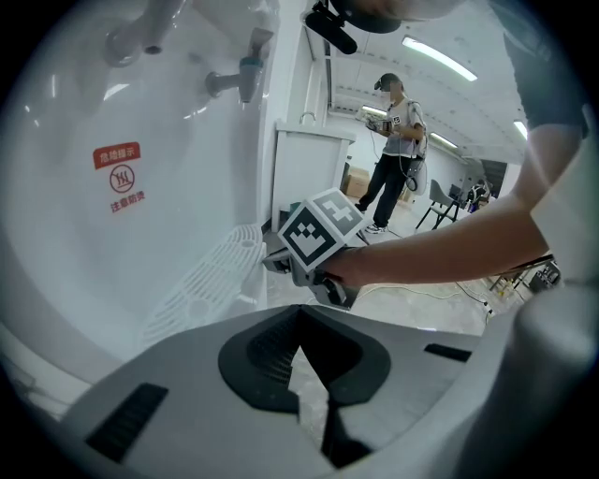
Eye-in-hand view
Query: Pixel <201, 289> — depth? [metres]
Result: 0.122 m
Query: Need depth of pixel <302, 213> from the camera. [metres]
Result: 0.155 m
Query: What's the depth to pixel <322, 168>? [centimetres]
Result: 87.9 cm
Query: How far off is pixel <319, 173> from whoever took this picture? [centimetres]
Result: 89.7 cm
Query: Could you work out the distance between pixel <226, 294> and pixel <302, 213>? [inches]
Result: 4.6 in
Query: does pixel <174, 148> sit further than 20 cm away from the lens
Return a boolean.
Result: false
